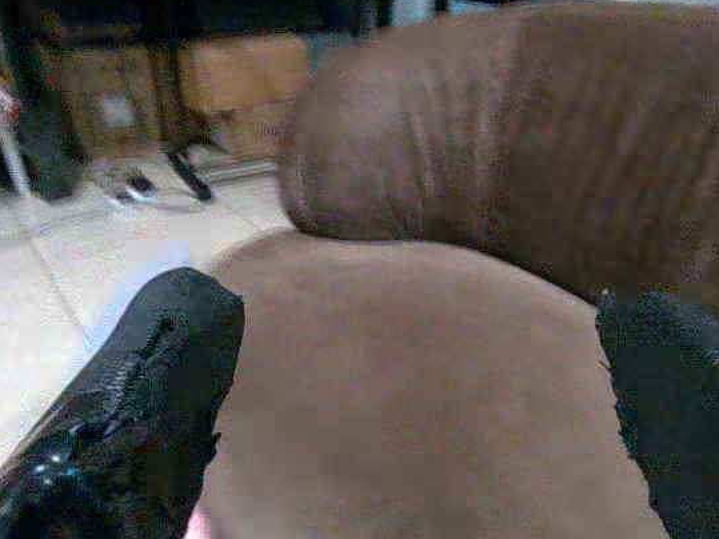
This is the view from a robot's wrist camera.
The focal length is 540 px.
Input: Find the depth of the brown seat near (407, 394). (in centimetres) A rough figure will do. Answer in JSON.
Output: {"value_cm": 49}
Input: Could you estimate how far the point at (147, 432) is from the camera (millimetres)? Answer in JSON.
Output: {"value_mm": 65}
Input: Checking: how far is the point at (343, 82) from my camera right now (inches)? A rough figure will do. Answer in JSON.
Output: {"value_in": 29}
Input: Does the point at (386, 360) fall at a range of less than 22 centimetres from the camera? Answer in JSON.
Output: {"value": false}
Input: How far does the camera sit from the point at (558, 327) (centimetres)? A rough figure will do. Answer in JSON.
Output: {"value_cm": 62}
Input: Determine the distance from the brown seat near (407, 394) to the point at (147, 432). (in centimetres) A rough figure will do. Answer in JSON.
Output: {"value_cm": 44}
